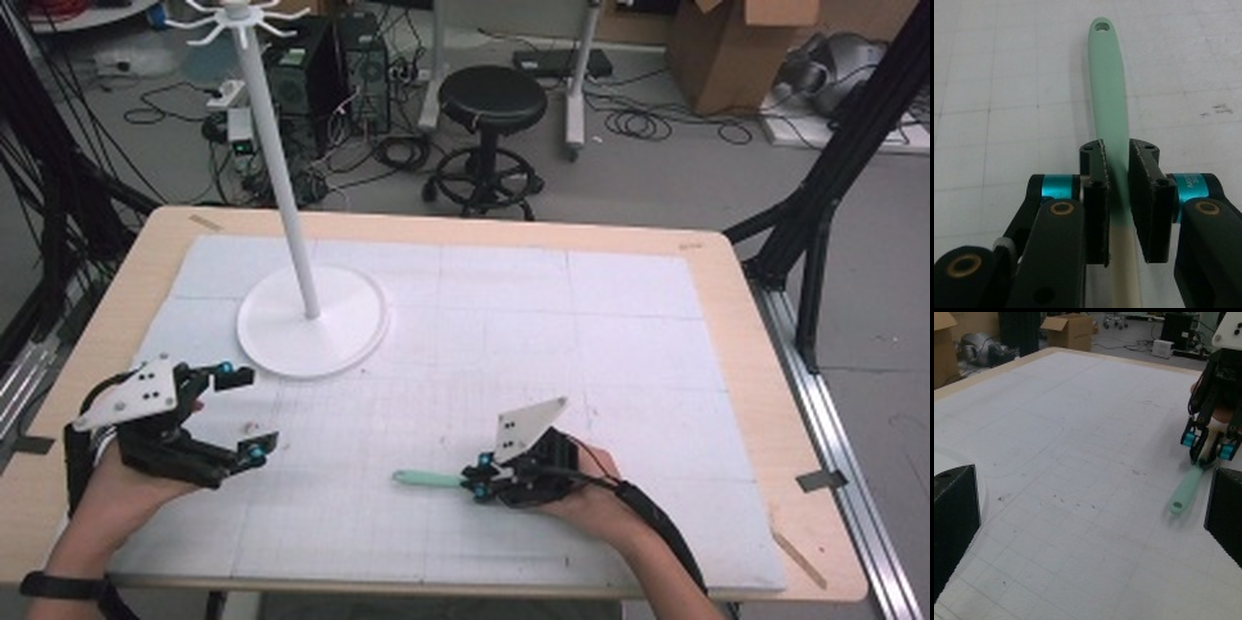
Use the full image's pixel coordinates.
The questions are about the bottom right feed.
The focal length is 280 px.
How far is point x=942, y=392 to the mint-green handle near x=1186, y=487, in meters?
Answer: 0.417m
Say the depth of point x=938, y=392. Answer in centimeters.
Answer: 45.9cm
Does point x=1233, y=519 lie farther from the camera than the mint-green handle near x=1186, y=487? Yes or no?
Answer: no
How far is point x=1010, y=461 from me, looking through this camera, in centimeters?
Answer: 31.3cm
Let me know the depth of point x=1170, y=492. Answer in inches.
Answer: 11.4in
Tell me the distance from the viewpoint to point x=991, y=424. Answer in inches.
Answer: 14.9in
